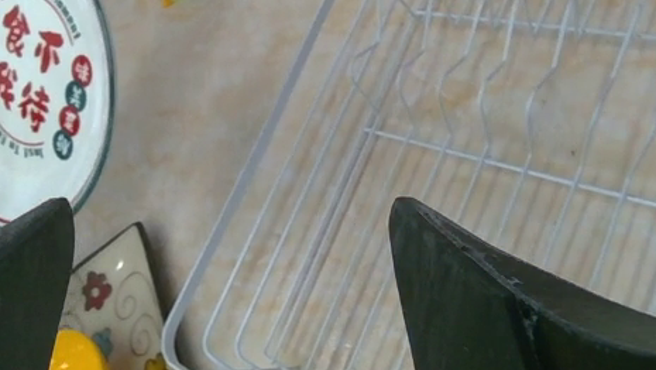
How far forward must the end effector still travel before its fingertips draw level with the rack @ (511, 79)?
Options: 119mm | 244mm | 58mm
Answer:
244mm
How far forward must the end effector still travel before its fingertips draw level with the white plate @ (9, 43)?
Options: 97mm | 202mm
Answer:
202mm
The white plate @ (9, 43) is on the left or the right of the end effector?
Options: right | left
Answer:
left
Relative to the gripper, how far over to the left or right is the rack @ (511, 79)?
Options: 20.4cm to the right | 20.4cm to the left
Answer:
20.4cm to the right
